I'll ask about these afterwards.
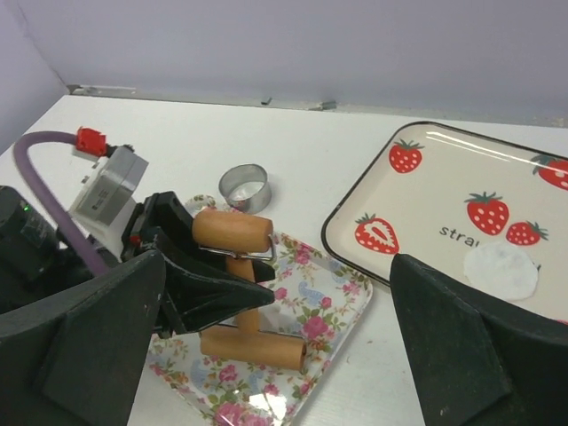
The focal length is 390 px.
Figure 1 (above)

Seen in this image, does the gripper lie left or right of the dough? left
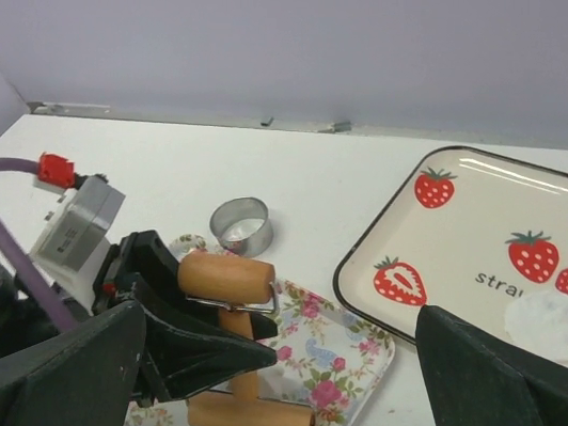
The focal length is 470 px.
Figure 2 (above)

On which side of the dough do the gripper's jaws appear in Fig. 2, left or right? left
